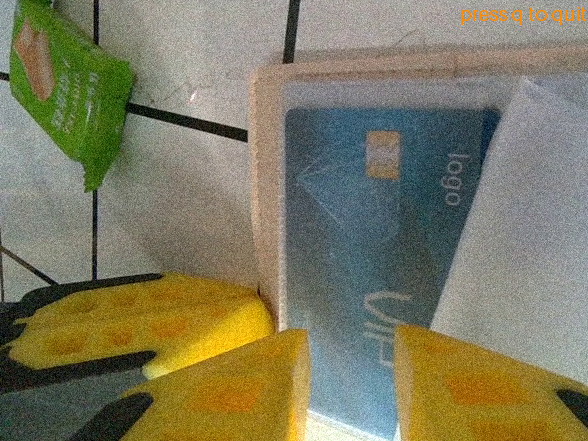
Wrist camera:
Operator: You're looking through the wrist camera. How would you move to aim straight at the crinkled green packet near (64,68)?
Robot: Left 4.2 inches and up 1.8 inches
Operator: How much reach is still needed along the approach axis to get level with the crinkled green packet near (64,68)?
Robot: Approximately 3.6 inches
